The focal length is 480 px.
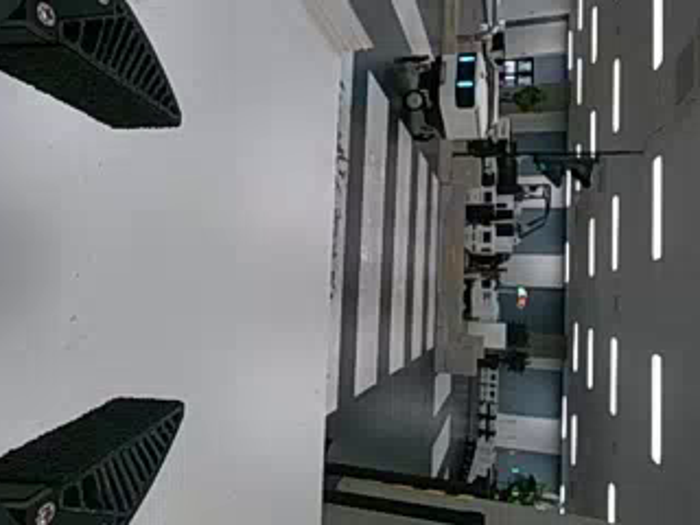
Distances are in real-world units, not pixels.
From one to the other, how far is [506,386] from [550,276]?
11.250ft

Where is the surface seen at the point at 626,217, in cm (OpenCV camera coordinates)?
(425.6, -69.0, 719.5)

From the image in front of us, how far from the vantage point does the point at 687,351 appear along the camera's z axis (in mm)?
4625

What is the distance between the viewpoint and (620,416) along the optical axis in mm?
7202

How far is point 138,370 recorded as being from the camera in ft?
1.02

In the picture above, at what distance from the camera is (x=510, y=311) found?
13568mm

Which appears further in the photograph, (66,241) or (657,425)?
(657,425)

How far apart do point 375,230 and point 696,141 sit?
351.2 cm

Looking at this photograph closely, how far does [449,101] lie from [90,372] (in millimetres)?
4357

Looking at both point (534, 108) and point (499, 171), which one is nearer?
point (499, 171)

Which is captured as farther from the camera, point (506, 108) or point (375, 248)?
point (506, 108)

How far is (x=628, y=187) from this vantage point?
280.66 inches

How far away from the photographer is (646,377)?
234.47 inches

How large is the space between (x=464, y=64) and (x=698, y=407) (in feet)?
12.51

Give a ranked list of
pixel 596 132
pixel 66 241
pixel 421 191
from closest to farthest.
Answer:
pixel 66 241 < pixel 421 191 < pixel 596 132

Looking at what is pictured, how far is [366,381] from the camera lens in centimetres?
341.7

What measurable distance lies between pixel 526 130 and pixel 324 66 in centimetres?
1442.8

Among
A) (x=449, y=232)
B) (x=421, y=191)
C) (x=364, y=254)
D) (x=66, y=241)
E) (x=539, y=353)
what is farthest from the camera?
(x=539, y=353)

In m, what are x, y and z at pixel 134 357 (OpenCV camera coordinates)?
(-0.138, 0.061, 0.306)

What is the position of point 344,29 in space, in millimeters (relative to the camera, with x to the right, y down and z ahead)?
(-7, -290, 588)

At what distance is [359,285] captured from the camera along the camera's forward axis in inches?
126.33

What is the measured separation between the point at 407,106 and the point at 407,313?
1.98 m

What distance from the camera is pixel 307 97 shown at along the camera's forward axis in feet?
1.80
